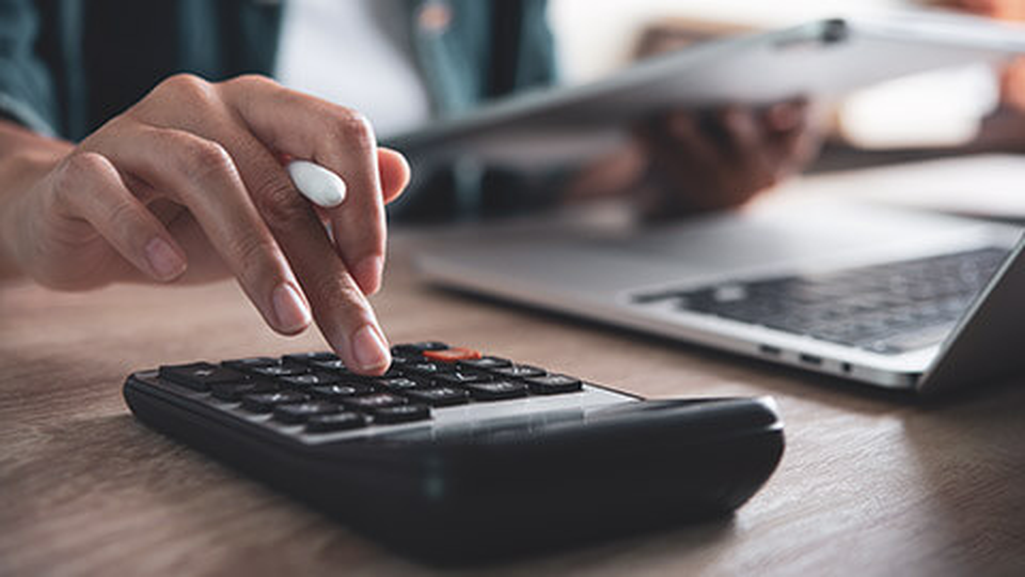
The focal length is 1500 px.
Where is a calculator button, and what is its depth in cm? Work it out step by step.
Position in the image: (199, 375)
Edges: (161, 375), (246, 377)
Size in pixels = √((246 − 161)² + (377 − 375)²) = 85 px
Real size ≈ 2.7 cm
Distance from the camera = focal length × real size ÷ size in pixels = 1500 × 2.7 ÷ 85 = 47.6 cm
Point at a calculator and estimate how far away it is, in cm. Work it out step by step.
Position in the image: (464, 445)
Edges: (131, 407), (771, 471)
Size in pixels = √((771 − 131)² + (471 − 407)²) = 643 px
Real size ≈ 18.1 cm
Distance from the camera = focal length × real size ÷ size in pixels = 1500 × 18.1 ÷ 643 = 42.2 cm
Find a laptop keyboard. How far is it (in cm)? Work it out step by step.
Position in the image: (853, 300)
Edges: (635, 300), (989, 278)
Size in pixels = √((989 − 635)² + (300 − 278)²) = 355 px
Real size ≈ 14.9 cm
Distance from the camera = focal length × real size ÷ size in pixels = 1500 × 14.9 ÷ 355 = 63.0 cm
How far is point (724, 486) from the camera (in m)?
0.427
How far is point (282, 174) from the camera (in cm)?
54.2
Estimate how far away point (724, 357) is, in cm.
59.5
